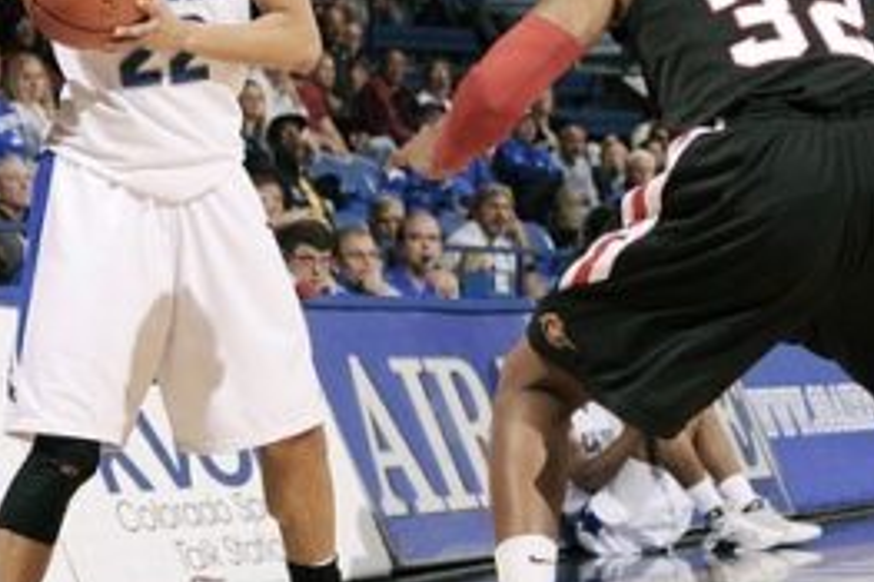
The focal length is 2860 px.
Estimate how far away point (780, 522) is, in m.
11.398
